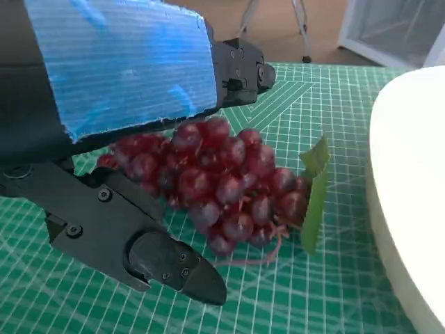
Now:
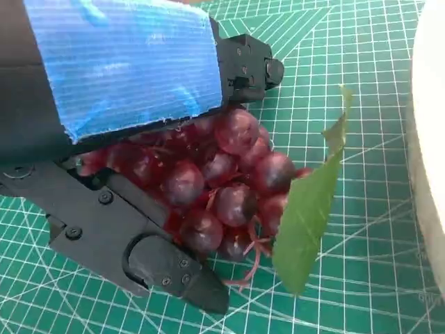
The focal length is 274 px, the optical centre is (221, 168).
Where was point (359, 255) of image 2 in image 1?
[334, 250]
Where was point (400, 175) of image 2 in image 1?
[361, 201]
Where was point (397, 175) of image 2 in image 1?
[358, 202]
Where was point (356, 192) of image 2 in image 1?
[331, 209]
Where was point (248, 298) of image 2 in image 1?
[260, 275]
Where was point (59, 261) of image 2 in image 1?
hidden
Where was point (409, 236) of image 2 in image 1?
[365, 239]
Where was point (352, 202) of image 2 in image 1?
[329, 216]
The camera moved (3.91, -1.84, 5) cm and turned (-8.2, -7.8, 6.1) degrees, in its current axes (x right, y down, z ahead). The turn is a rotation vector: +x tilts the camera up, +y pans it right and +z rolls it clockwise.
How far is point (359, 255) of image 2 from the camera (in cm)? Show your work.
Same point in image 1: (334, 250)
Lens distortion: small
With the camera's turn undone = (334, 250) rotated by (8.2, 7.8, -6.1) degrees = (383, 198)
Disparity in y = 198 - 255 = -57 px
Pixels from centre = 198 - 168 = 30 px
Depth = (focal length × move down - pixels from centre × move ahead) / disparity = (274 × (-1.84) - 30 × 5) / (-57) = (-504.16 - 150) / (-57) = -654.16 / (-57) = 11.5 cm
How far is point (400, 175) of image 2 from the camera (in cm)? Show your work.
Same point in image 1: (361, 201)
Lens distortion: small
With the camera's turn undone = (361, 201) rotated by (8.2, 7.8, -6.1) degrees = (412, 144)
Disparity in y = 144 - 175 = -31 px
Pixels from centre = 144 - 168 = -24 px
Depth = (focal length × move down - pixels from centre × move ahead) / disparity = (274 × (-1.84) - (-24) × 5) / (-31) = (-504.16 - (-120)) / (-31) = -384.16 / (-31) = 12.4 cm
